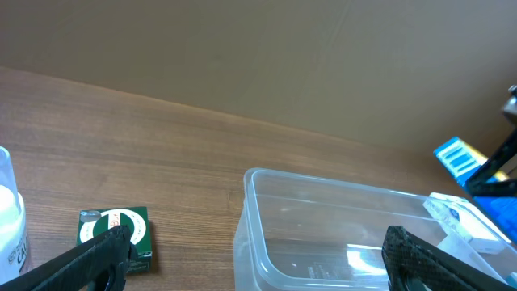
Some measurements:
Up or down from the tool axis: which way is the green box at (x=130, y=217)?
down
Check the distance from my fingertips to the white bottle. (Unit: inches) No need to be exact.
6 inches
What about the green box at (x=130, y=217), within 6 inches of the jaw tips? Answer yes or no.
no
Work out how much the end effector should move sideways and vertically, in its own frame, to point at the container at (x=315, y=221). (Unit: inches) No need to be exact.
3 inches to the right / 6 inches down
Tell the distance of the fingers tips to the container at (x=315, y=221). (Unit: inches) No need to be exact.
10 inches
